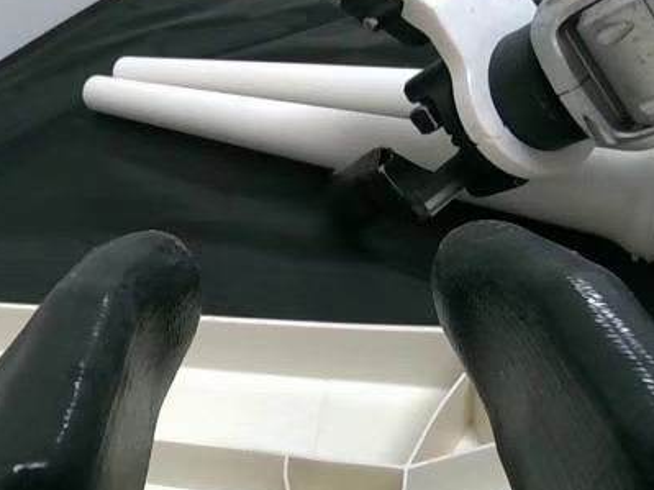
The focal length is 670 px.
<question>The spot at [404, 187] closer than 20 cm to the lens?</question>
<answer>No.</answer>
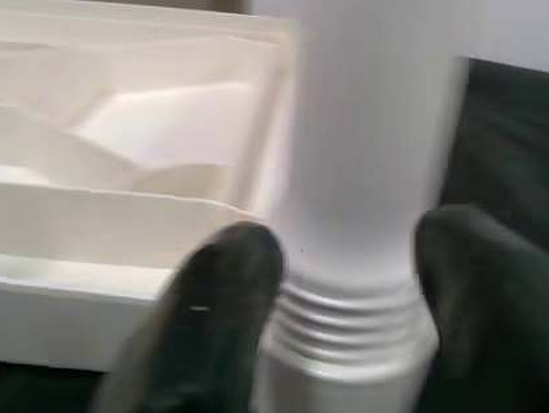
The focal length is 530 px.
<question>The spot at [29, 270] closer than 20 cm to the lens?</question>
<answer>Yes.</answer>
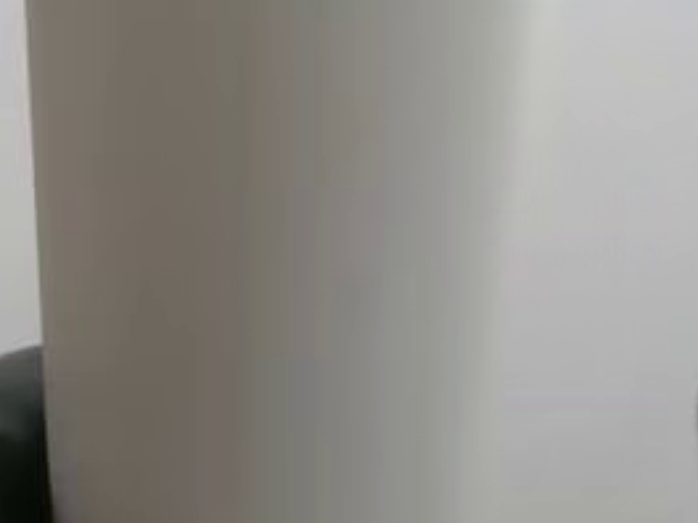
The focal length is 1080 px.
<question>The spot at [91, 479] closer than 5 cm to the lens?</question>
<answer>No.</answer>
